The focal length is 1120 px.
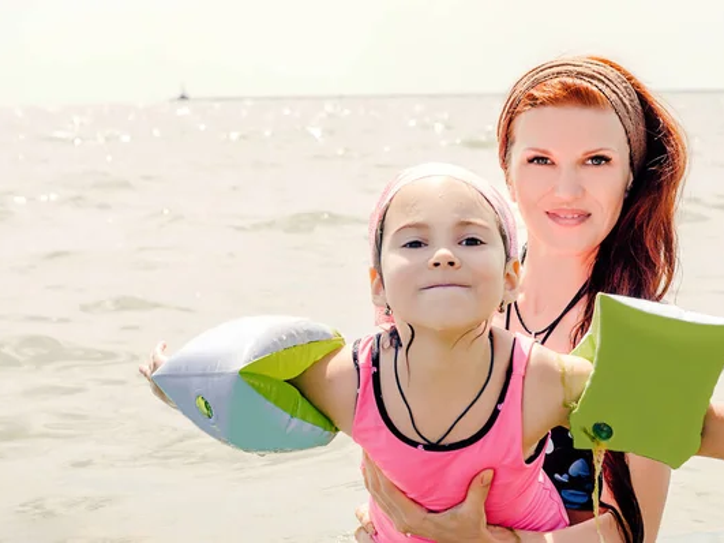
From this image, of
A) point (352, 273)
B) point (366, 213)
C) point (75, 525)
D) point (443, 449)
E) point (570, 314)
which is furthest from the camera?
point (366, 213)

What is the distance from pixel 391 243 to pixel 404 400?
1.12ft

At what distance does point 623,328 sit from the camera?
220cm

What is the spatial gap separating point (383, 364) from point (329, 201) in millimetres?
10775

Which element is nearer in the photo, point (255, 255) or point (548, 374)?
point (548, 374)

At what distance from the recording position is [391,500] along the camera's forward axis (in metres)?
2.45

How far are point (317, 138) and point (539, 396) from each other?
28.3 meters

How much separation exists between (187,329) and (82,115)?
218ft

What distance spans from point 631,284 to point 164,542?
81.0 inches

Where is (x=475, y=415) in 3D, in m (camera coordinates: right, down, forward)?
(0.23, 0.30, 2.31)

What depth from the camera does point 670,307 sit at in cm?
225

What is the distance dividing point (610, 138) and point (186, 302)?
5.13 meters

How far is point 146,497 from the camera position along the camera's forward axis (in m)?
4.48

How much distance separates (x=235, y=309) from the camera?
24.2 ft

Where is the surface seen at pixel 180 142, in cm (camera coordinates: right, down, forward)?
(-487, -346, 2995)

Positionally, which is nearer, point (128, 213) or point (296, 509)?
point (296, 509)

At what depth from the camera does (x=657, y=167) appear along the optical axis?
2904 mm

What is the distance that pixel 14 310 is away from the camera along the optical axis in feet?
24.0

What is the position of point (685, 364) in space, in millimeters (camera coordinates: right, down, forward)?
(630, 182, 2191)

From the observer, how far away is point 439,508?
2.43m

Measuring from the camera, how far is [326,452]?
5.04m

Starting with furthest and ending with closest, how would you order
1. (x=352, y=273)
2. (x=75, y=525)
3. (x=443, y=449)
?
(x=352, y=273)
(x=75, y=525)
(x=443, y=449)
